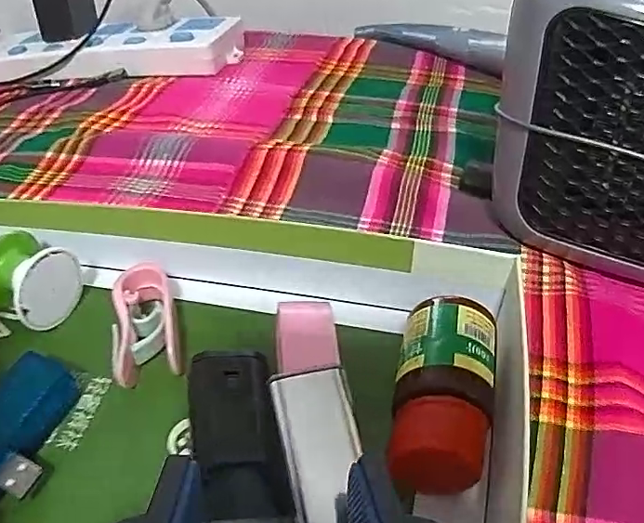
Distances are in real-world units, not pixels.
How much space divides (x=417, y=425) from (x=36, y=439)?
121mm

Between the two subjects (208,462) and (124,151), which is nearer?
(208,462)

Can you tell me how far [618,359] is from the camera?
0.650 ft

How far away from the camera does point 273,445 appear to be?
14.9 centimetres

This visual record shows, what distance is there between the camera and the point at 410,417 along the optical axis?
15.1 cm

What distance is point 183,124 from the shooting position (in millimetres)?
342

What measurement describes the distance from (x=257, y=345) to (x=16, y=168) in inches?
8.32

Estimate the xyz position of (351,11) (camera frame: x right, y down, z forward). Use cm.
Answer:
(3.5, -26.3, 56.1)

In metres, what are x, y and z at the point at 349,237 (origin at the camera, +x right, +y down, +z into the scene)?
(0.010, -0.008, 0.200)

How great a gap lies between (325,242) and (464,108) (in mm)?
208

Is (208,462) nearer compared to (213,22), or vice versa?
(208,462)

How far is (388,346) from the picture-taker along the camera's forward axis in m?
0.20

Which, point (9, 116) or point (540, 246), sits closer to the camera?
point (540, 246)

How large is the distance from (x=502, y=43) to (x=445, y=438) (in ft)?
1.09

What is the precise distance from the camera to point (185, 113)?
355 millimetres

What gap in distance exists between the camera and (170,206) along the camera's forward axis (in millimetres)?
274

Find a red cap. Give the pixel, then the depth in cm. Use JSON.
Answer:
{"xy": [439, 445], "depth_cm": 14.1}

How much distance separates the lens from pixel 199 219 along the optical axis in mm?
208
